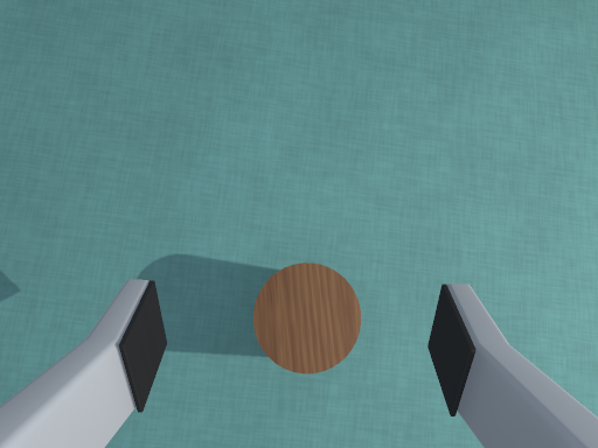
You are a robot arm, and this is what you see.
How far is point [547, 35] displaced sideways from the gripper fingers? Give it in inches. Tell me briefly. 7.0 in right, approximately.
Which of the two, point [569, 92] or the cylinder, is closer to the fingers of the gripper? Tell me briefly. Nearer: the cylinder
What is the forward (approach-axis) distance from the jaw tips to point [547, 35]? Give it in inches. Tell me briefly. Point [547, 35] is 10.0 in ahead.
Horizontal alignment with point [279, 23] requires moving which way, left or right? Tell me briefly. Confirmed: left.
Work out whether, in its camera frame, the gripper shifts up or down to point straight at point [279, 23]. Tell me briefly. I'd say up.
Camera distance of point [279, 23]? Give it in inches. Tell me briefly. Maybe 11.4 in.
